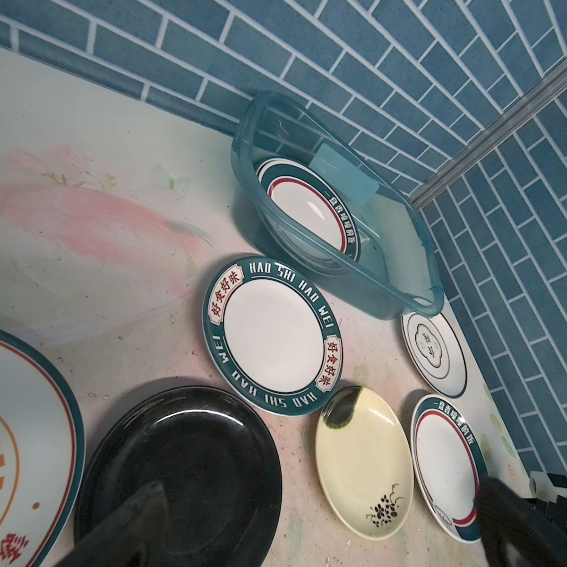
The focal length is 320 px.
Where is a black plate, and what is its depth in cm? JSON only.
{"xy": [192, 440], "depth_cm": 26.2}
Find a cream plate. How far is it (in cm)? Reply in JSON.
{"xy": [362, 443], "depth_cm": 38.4}
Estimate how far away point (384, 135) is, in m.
0.623
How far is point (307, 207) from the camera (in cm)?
49.6
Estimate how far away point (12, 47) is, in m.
0.338
